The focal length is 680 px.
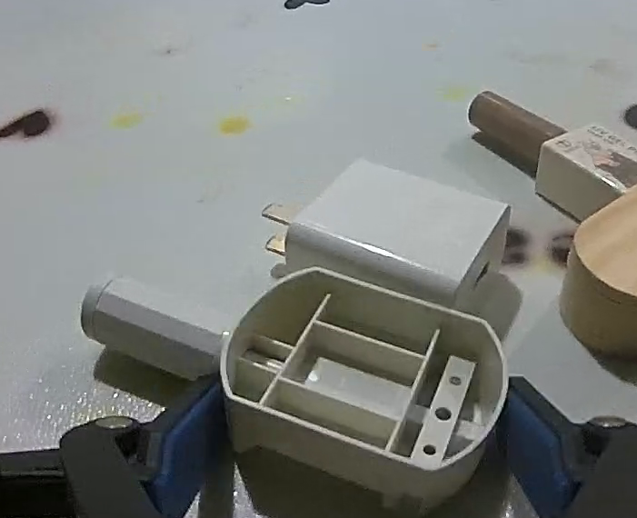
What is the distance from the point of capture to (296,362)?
150mm

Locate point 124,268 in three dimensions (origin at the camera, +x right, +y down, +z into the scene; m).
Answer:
(-0.063, 0.003, 0.216)

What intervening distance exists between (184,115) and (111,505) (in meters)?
0.24

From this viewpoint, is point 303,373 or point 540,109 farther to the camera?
point 540,109

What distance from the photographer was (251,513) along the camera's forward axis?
14.8 centimetres

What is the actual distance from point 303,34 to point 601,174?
0.20 meters

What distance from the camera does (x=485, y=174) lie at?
0.822ft

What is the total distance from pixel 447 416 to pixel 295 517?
42 millimetres

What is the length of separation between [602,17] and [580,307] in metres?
0.29

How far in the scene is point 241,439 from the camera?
14.5cm

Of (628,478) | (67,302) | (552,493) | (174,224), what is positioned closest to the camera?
(628,478)

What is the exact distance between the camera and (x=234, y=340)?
14.8 cm

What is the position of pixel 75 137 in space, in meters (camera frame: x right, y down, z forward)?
(-0.107, -0.052, 0.284)

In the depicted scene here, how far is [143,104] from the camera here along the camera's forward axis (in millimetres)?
306

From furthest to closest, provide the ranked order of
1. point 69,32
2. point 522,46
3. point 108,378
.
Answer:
point 69,32 → point 522,46 → point 108,378

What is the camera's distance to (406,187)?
0.20 meters

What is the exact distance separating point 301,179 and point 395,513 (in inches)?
5.46

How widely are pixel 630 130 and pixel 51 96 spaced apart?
279mm

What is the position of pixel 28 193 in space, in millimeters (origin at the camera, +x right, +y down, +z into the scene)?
(-115, -25, 252)

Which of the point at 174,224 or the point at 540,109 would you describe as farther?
the point at 540,109

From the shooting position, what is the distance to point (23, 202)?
0.25 meters

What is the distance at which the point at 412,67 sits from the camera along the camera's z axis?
325 mm

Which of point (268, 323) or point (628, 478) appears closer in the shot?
point (628, 478)
